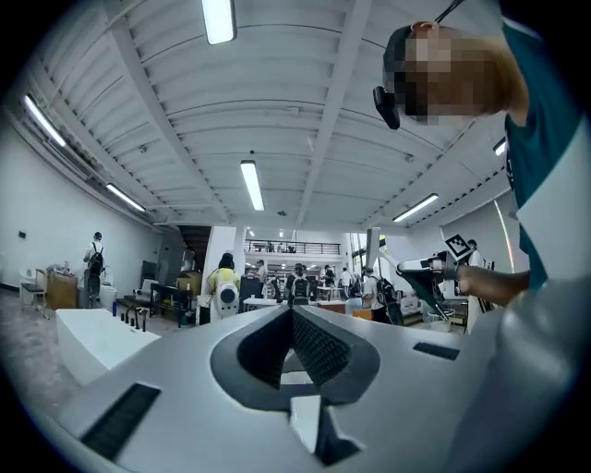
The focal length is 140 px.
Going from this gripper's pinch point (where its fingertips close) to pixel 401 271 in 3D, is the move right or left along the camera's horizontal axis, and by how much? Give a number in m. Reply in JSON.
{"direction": "right", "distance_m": 0.268}

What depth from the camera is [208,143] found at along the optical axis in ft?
5.20

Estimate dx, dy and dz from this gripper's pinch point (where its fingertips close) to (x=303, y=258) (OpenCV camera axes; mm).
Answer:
(347, 878, 5658)

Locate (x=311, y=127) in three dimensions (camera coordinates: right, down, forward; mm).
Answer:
(206, -1339, 1441)

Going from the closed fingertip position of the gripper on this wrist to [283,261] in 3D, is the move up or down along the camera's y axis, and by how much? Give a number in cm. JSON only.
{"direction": "down", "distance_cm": 100.5}

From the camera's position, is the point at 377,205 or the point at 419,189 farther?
the point at 377,205

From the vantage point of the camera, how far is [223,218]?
359.6cm

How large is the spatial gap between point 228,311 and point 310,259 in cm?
443.5

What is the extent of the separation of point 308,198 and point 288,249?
133.21 inches

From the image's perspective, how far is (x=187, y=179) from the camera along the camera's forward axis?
2254 mm

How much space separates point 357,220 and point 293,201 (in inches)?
85.70

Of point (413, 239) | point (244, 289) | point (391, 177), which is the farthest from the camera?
point (413, 239)

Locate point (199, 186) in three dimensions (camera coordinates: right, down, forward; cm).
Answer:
(-176.6, -93.2, 221.4)

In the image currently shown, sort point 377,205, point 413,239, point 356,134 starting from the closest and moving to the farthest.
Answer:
point 356,134 → point 377,205 → point 413,239

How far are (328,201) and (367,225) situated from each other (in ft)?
5.64

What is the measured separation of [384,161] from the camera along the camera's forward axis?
184.0 cm

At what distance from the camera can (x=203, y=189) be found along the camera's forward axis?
7.728 ft

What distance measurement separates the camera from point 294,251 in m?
5.77

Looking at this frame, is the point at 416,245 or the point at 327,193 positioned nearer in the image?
the point at 327,193

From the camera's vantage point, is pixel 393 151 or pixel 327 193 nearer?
pixel 393 151

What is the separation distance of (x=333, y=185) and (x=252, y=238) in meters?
3.93

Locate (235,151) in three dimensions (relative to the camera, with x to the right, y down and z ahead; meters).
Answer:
(-0.872, -1.248, 1.785)

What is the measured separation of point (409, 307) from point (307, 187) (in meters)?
4.70

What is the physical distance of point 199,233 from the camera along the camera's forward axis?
14.490 ft

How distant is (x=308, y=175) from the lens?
2.16 metres

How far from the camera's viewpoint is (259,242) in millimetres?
5609

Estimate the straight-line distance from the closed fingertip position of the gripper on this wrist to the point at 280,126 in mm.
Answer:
1940
